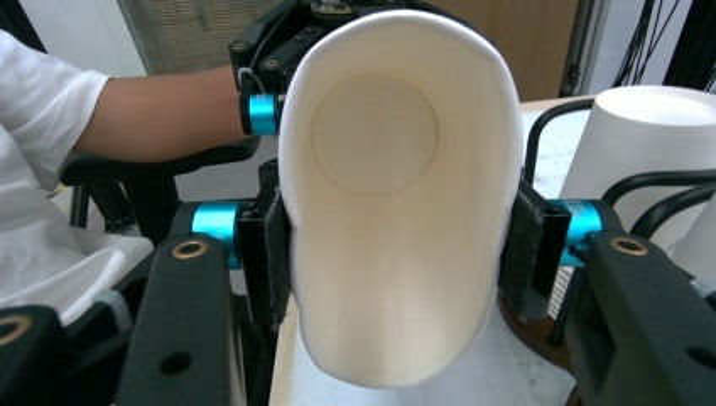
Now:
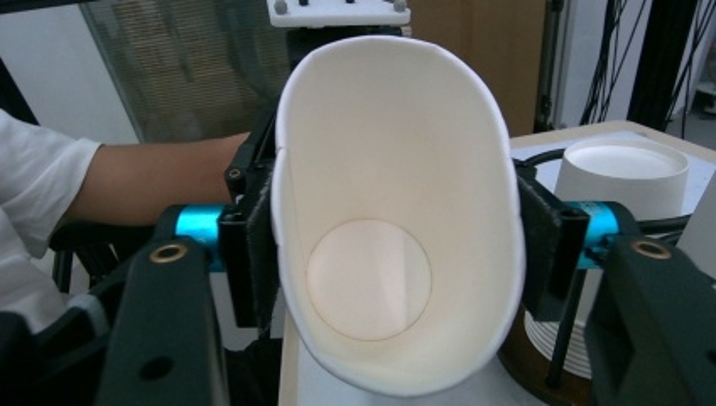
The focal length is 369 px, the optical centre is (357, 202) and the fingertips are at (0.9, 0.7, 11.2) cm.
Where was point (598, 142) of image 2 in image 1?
[635, 91]
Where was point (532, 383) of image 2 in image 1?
[535, 340]
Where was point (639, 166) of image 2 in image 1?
[680, 114]
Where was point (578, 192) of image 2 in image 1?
[607, 140]
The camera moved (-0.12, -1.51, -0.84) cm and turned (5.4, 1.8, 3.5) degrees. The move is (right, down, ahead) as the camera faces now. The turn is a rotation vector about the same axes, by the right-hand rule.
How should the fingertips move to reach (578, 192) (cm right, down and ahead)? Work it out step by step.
Same point in image 1: (607, 140)
Lens distortion: small
Without the rotation = (607, 140) rotated by (-5.4, -1.8, -3.5) degrees = (584, 162)
Disparity in y = 162 − 192 = -30 px
Pixels from centre = 162 − 202 = -40 px
Depth = (focal length × move down − pixels from centre × move ahead) / disparity = (369 × (-1.51) − (-40) × (-0.84)) / (-30) = (-557.19 − 33.6) / (-30) = -590.79 / (-30) = 19.7 cm
Right of the camera = (x − centre x) × depth / focal length = (578 − 357) × 19.7 / 369 = 11.8 cm
Down from the camera = (y − centre y) × depth / focal length = (192 − 202) × 19.7 / 369 = -0.5 cm
Offset = (right, down, depth) − fingertips = (11.8, -0.5, 19.7) − (0.9, 0.7, 11.2) = (10.9, -1.2, 8.5) cm
If I closed now, would that point be between the fingertips? no
